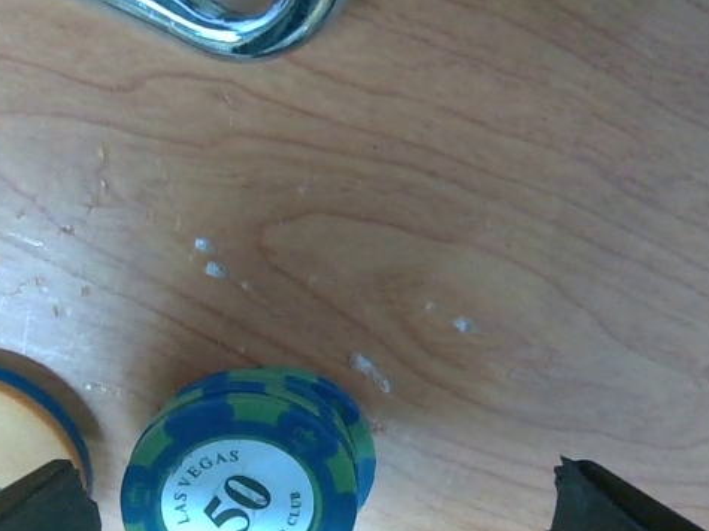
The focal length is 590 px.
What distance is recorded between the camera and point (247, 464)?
0.094m

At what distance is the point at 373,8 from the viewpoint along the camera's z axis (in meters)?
0.097

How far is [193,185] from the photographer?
100 mm

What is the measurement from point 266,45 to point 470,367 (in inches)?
2.71

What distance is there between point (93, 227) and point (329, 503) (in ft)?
0.206

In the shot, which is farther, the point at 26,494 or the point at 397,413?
the point at 397,413

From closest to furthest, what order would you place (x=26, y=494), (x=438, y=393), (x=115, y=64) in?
(x=26, y=494) < (x=115, y=64) < (x=438, y=393)

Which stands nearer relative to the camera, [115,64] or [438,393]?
[115,64]

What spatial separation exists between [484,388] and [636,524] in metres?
0.043

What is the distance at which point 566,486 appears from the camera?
0.094 m

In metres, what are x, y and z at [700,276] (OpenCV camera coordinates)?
(0.066, 0.002, 0.115)

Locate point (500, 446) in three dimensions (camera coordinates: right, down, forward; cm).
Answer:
(2.9, 3.7, 11.9)

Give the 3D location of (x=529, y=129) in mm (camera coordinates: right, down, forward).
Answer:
(30, -24, 104)

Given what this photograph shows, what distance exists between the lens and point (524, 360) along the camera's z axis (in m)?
0.115

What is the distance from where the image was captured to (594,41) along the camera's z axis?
10.2 centimetres

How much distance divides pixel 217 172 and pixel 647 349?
89 millimetres

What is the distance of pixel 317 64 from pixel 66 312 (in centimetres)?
6.2

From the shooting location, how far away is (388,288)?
10.8 cm

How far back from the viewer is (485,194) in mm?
106

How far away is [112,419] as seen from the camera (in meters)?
0.108

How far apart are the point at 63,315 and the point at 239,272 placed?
0.033 metres

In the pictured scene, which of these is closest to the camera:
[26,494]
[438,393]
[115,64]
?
[26,494]
